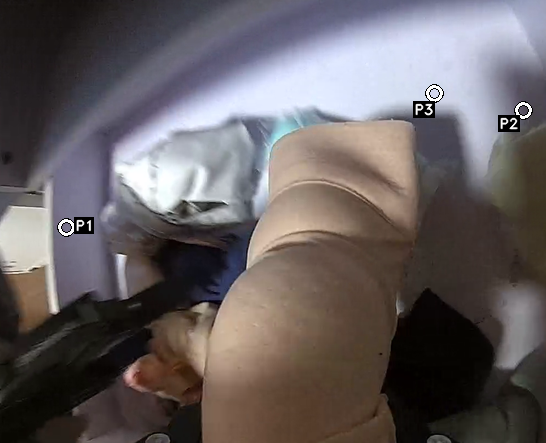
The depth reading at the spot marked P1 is 35 cm.
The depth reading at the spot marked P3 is 19 cm.
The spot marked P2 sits 16 cm from the camera.
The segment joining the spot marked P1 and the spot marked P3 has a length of 39 cm.
